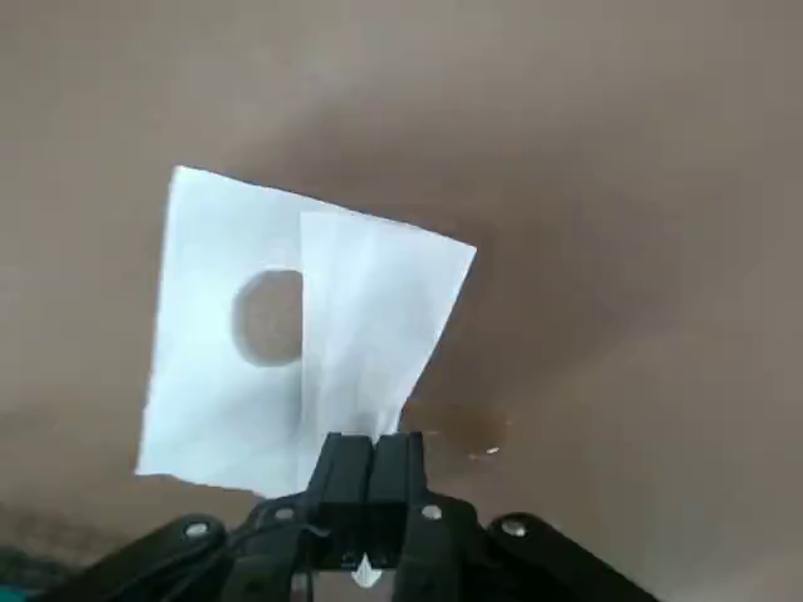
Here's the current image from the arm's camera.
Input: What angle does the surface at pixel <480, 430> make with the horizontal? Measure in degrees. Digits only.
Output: 1
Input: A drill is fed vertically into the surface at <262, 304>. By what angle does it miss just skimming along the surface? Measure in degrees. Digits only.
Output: 88
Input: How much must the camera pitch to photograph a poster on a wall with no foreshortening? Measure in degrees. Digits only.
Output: 70
